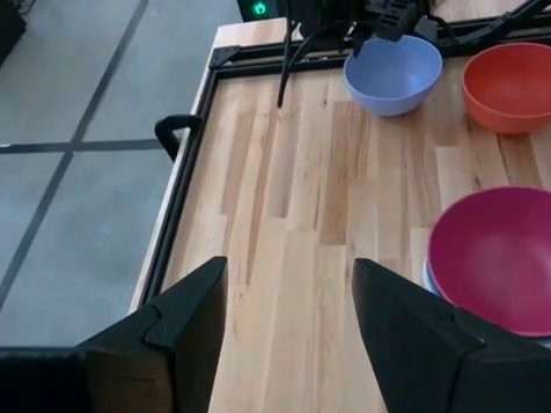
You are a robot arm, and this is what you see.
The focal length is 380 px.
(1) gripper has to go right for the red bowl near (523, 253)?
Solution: Yes
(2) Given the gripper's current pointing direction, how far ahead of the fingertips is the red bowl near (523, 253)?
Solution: 26.4 centimeters
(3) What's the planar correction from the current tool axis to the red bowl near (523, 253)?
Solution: 26.9 centimeters to the right, then 12.3 centimeters down
